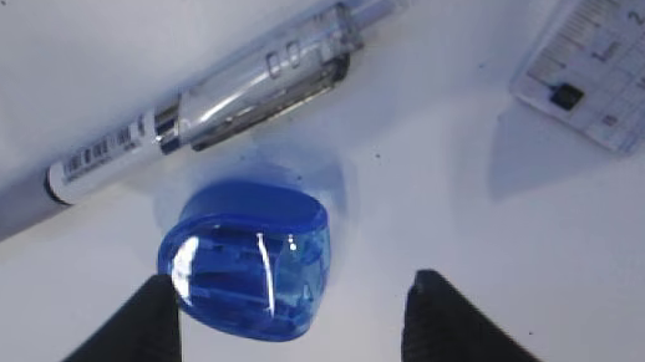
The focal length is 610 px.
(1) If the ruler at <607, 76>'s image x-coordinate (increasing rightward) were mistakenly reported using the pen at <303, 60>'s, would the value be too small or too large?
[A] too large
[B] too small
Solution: [B] too small
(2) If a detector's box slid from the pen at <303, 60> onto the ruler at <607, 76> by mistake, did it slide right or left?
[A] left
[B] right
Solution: [B] right
